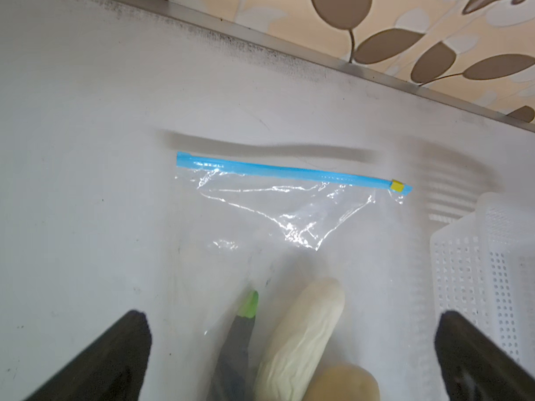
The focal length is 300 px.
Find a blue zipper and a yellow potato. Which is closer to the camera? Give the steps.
Blue zipper: pixel (187, 161), depth ≈ 30.2 cm
Yellow potato: pixel (340, 399), depth ≈ 26.1 cm
Depths: 26.1 < 30.2
Answer: yellow potato
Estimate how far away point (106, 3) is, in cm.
31.2
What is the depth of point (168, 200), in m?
0.288
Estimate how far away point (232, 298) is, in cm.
29.0
